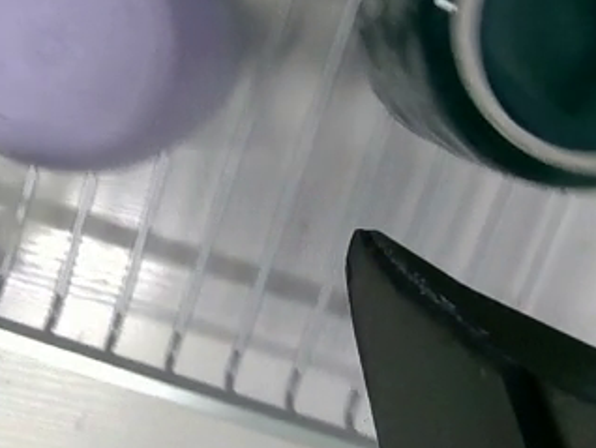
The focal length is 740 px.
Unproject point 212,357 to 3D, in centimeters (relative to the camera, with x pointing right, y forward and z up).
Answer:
(-3.9, 33.0, -5.9)

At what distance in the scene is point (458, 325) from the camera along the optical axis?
0.100 m

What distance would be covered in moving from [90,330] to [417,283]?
0.238m

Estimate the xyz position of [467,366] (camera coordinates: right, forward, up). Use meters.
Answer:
(0.020, 0.093, -0.017)

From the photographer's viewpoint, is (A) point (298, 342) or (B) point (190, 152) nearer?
(B) point (190, 152)

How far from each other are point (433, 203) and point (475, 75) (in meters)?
0.149

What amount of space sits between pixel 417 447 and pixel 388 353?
0.017 meters

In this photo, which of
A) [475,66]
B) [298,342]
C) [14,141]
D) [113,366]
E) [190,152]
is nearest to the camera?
[14,141]

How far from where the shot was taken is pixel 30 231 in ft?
1.012

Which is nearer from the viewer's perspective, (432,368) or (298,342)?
(432,368)

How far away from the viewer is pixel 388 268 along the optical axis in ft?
0.415

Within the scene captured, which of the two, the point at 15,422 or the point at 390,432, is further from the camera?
the point at 15,422

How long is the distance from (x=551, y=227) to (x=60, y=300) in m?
0.212

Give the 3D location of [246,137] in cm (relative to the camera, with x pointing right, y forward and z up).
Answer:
(-2.2, 30.5, 3.6)

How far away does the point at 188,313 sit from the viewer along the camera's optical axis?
323mm

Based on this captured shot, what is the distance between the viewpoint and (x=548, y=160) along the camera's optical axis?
179 mm

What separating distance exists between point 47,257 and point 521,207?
7.97 inches

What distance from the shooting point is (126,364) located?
26.0 cm

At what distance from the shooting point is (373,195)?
315 millimetres

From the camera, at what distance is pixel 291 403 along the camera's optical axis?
0.339 metres

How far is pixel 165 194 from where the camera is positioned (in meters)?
0.308

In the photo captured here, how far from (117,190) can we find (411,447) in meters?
0.217

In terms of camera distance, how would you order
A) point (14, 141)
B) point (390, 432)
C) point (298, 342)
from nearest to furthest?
1. point (390, 432)
2. point (14, 141)
3. point (298, 342)
